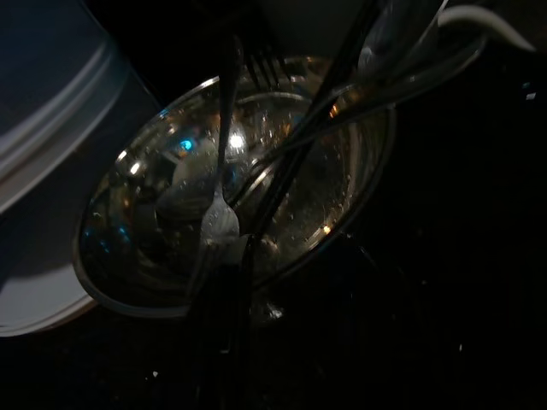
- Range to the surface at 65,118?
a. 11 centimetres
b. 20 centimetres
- b
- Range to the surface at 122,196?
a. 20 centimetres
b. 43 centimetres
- a
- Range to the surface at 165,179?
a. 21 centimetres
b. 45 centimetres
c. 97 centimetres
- a
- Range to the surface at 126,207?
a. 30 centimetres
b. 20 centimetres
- b
